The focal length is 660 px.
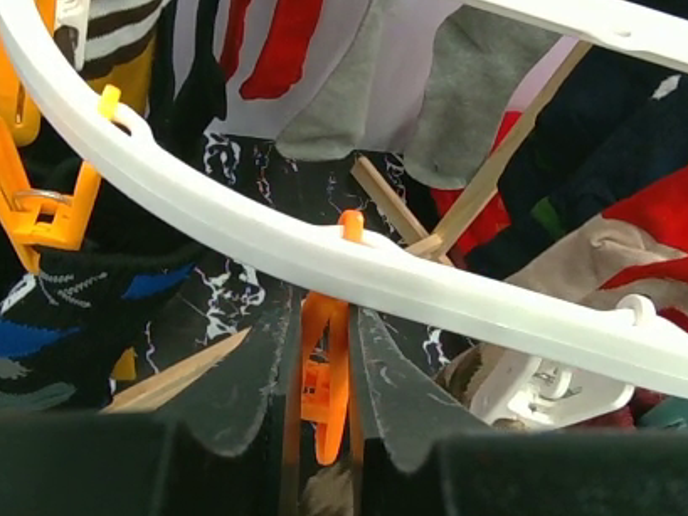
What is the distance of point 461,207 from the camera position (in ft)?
2.130

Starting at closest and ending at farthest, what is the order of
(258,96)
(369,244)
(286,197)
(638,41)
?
(369,244) → (638,41) → (258,96) → (286,197)

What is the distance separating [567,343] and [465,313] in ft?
0.082

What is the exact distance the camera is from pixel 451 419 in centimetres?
8.2

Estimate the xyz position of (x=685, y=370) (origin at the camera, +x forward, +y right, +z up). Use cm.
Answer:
(14.2, 7.4, -2.4)

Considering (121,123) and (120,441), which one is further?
(121,123)

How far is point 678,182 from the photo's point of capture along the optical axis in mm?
334

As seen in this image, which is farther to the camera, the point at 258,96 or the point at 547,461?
the point at 258,96

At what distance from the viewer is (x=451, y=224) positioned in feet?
2.215

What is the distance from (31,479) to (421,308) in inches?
4.24

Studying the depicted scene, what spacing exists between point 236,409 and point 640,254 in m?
0.301

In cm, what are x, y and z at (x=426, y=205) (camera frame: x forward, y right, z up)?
(76.7, 9.6, 6.1)

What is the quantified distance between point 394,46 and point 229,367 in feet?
1.975

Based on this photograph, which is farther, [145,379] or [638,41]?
[145,379]

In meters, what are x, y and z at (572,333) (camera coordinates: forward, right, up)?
(0.142, 0.049, -0.016)

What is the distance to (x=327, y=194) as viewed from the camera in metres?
0.738

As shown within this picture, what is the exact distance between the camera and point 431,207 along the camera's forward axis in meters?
0.767

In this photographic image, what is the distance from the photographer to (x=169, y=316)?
58.8cm

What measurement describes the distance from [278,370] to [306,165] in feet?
2.179

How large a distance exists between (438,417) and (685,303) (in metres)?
0.265

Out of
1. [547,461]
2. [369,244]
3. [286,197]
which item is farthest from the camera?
[286,197]

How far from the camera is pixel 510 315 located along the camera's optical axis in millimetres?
139

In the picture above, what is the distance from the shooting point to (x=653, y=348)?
0.466 feet
